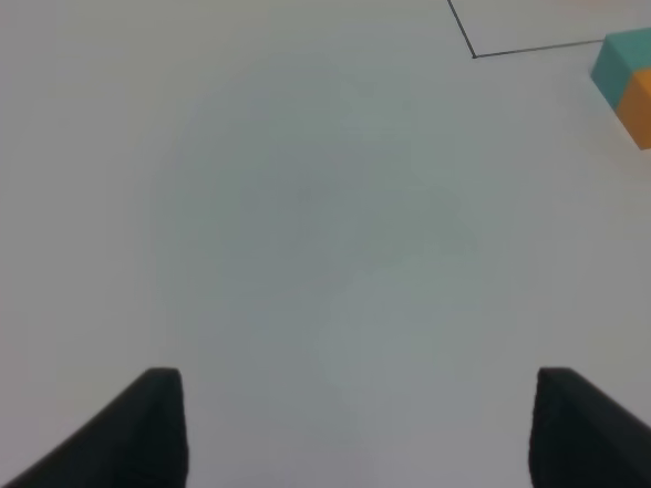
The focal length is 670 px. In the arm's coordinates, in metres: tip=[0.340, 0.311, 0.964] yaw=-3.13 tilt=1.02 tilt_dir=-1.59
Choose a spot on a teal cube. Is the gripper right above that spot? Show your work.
Teal cube: at (629, 51)
Where the gripper would land: below the picture
Gap right in the picture ≈ 0.213 m
Gap up in the picture ≈ 0.337 m
Picture right, in the arm's axes = (cos(yaw), sin(yaw)) = (cos(-3.13), sin(-3.13)) = (-1.000, -0.012)
Picture up, in the arm's axes = (-sin(yaw), cos(yaw)) = (0.012, -1.000)
Move = gap right × picture right + gap up × picture up = 0.213 × (-1.000, -0.012) + 0.337 × (0.012, -1.000) = (-0.209, -0.340) m
Target = tip + move = (0.340, 0.311) + (-0.209, -0.340) = (0.131, -0.029) m
Distance to move = √((-0.209)² + (-0.340)²) = 0.399 m
Lined up (within 0.02 m)? 0.399 ≥ 0.02, so no
